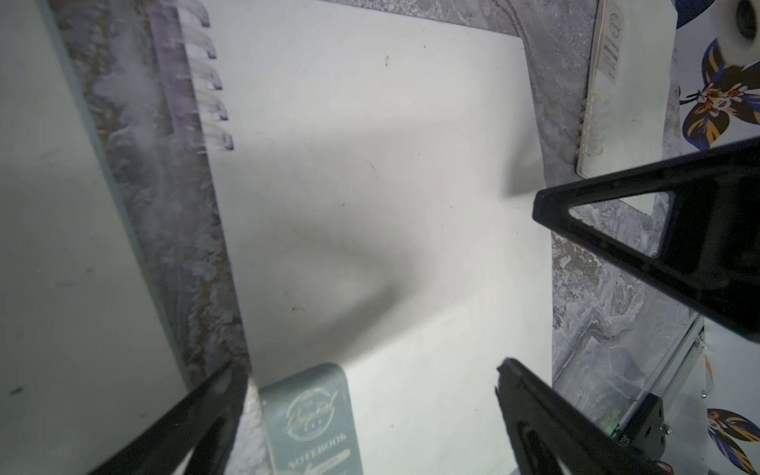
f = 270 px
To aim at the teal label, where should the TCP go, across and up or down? Left 3.1 cm, down 2.9 cm.
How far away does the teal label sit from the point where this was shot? 11.5 cm.
